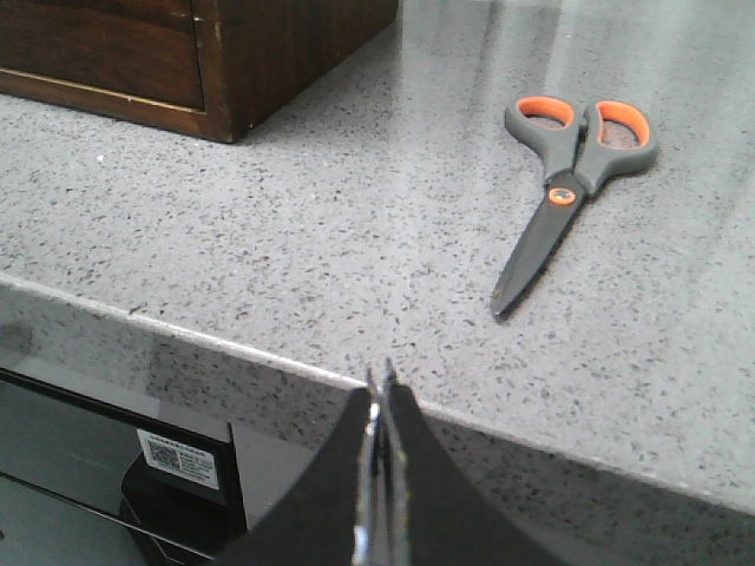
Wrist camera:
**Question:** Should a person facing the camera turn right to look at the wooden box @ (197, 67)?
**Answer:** yes

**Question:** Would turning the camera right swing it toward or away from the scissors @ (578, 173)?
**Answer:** toward

